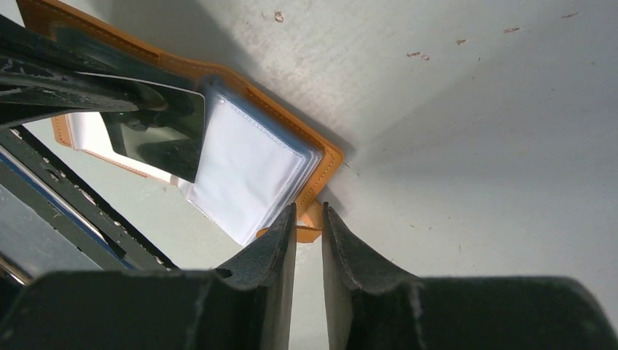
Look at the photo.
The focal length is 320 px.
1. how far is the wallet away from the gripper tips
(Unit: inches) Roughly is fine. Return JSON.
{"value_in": 1}
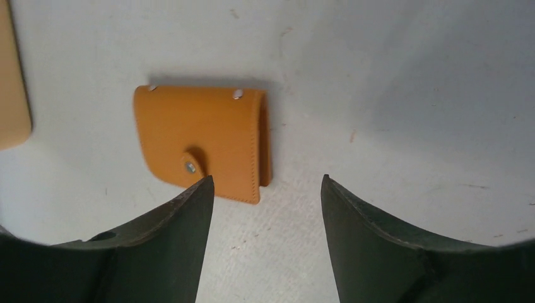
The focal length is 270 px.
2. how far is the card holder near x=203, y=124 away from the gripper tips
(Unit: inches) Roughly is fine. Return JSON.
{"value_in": 3}
